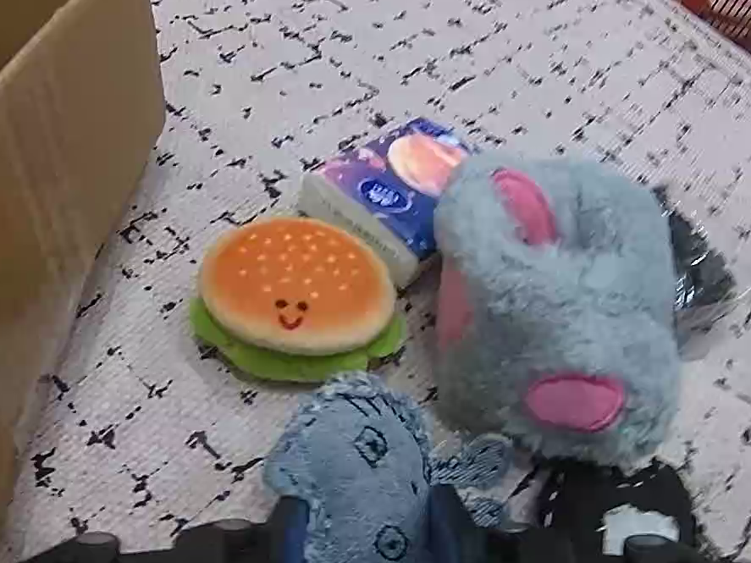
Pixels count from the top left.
**If the burger plush seen at (296, 300) were knocked directly away from the grey-blue furry plush seen at (555, 328), would it slide toward the right or left edge of the picture?**
Left.

**Seen from the camera, in which direction would pushing the grey-blue furry plush seen at (555, 328) sideways never bring it nearer to the burger plush seen at (296, 300): left or right?**
Right.

